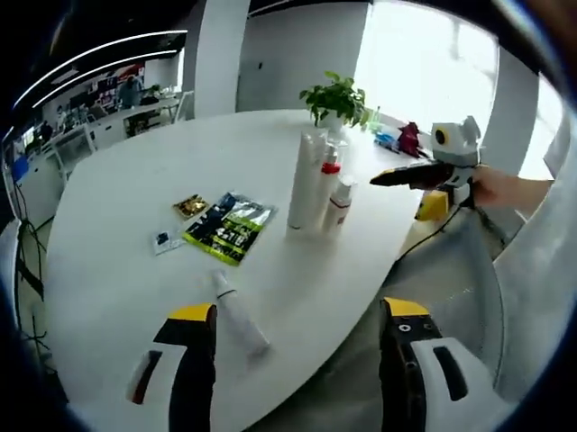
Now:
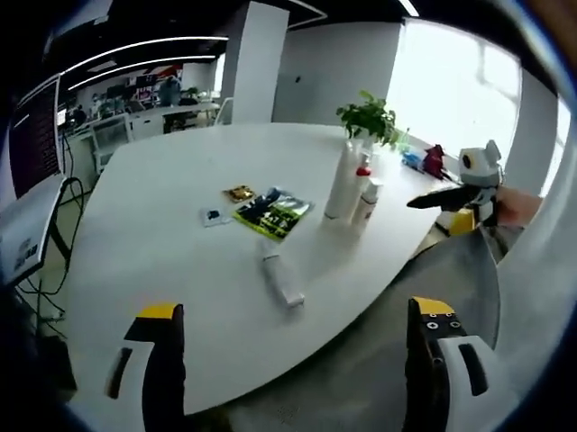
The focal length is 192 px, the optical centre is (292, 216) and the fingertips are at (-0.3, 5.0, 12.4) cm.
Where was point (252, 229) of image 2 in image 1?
[206, 252]
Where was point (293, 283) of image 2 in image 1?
[255, 323]
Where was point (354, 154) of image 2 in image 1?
[318, 147]
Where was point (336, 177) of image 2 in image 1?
[297, 180]
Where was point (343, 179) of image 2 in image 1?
[306, 181]
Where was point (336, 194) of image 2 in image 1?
[299, 200]
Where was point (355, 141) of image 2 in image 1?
[319, 130]
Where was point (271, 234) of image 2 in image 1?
[227, 256]
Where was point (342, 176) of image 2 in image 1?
[304, 178]
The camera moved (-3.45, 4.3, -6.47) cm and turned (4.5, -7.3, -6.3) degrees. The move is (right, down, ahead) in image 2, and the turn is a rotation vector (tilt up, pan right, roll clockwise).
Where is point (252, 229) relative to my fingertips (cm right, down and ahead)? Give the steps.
In image 1: (206, 252)
Lens distortion: too large to triangulate
Depth by eye ≈ 35.9 cm
Right of the camera = (x − centre x) × depth ÷ focal length = (252 − 292) × 35.9 ÷ 192 = -7.5 cm
Down from the camera = (y − centre y) × depth ÷ focal length = (229 − 216) × 35.9 ÷ 192 = 2.4 cm
From the fingertips = (right, down, depth) − fingertips = (-7.5, 2.4, 35.9) − (-0.3, 5.0, 12.4) = (-7.2, -2.6, 23.5) cm
Between the fingers? no
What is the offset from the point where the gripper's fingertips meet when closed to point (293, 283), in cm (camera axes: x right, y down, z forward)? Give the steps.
In image 1: (255, 323)
Lens distortion: too large to triangulate
Depth by eye ≈ 24.8 cm
Right of the camera ≈ 0.1 cm
Down from the camera ≈ 9.2 cm
From the fingertips = (right, down, depth) − fingertips = (0.1, 9.2, 24.8) − (-0.3, 5.0, 12.4) = (0.4, 4.2, 12.4) cm
Between the fingers? no
